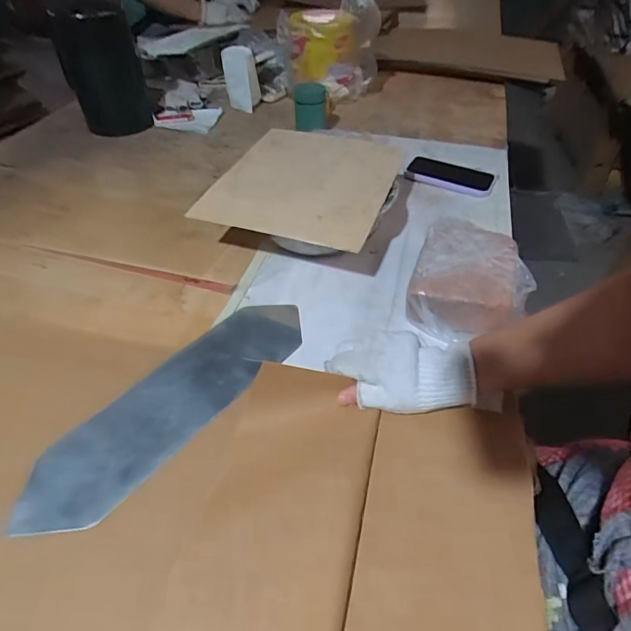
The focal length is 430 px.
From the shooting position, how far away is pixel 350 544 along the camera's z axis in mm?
339

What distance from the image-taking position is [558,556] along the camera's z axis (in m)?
0.326

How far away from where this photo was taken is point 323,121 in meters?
0.933

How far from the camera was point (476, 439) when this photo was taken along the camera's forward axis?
1.343 ft

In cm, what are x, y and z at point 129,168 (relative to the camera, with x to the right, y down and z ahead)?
(-36.9, -29.0, 84.5)

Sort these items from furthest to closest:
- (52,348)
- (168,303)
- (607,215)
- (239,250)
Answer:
(607,215)
(239,250)
(168,303)
(52,348)

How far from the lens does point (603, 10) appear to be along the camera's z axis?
58.57 inches

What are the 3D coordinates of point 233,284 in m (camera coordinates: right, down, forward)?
(-0.114, -0.042, 0.590)

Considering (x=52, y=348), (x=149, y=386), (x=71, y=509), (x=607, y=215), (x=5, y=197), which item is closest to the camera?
(x=71, y=509)

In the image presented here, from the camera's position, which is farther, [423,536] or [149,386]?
[149,386]

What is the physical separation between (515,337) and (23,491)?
46.8 centimetres

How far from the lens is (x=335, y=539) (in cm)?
34.1

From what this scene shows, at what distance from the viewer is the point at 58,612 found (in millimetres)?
311

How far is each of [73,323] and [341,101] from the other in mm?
830

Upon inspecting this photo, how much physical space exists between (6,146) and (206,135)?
0.420m

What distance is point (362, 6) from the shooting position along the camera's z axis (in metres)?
0.893

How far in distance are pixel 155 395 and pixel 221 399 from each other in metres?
0.068

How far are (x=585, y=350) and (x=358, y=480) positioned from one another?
22.8 cm

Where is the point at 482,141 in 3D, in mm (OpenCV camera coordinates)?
(338, -353, 865)

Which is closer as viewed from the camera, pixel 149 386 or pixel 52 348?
pixel 149 386

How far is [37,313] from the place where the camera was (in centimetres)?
55.6

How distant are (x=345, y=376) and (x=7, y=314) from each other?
459 millimetres

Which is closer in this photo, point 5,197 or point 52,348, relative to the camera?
point 52,348
